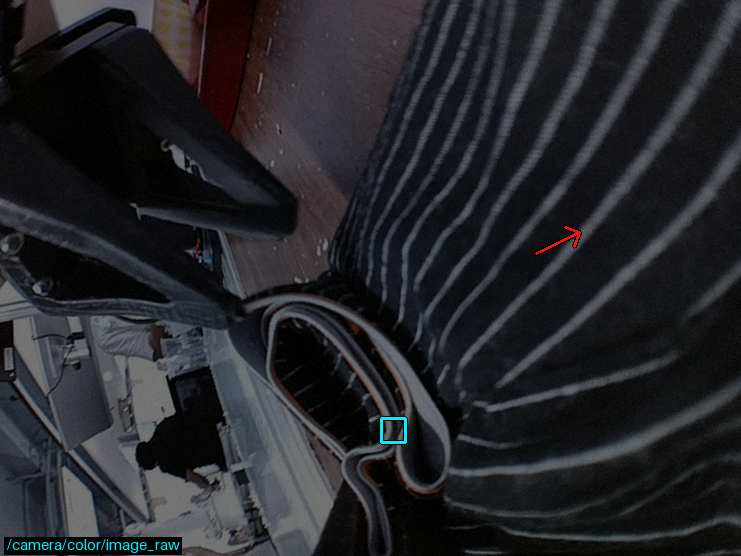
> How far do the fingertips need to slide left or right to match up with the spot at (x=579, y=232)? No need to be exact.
Just about 1 inch to the right.
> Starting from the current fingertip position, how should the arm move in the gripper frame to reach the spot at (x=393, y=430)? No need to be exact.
Travel 0 inches to the right, 1 inch up and 0 inches back.
